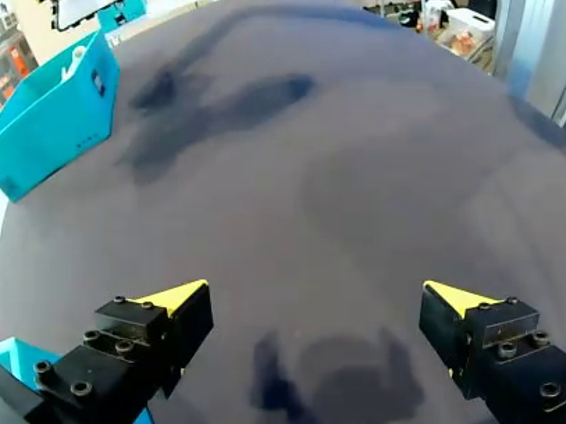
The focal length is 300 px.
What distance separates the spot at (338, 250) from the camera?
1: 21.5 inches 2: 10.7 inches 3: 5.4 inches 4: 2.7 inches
2
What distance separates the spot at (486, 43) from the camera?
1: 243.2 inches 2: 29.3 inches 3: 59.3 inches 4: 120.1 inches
3
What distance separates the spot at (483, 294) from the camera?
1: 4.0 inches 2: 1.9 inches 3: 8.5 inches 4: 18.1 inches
3
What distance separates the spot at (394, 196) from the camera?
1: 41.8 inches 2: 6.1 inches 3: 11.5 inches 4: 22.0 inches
3
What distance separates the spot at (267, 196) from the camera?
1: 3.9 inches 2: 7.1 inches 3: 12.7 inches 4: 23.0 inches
3
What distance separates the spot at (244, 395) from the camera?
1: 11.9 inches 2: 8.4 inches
2
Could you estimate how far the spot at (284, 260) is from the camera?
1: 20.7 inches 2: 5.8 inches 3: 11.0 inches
3
